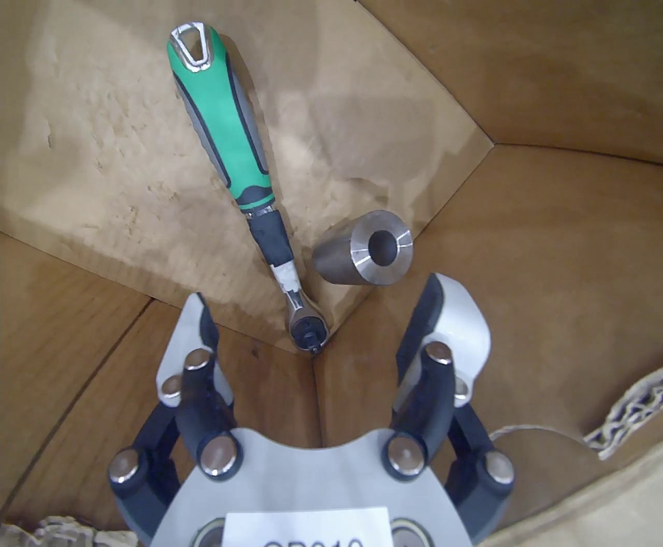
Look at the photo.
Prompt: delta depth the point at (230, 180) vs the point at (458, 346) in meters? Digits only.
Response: 0.067

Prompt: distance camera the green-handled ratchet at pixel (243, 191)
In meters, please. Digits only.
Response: 0.148

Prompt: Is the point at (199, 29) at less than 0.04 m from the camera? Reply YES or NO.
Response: NO

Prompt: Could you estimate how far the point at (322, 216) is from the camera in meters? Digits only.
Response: 0.183

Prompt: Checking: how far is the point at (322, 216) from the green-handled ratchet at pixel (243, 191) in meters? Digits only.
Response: 0.059

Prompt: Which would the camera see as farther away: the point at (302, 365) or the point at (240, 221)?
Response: point at (302, 365)

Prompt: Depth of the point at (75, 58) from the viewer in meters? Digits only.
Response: 0.120

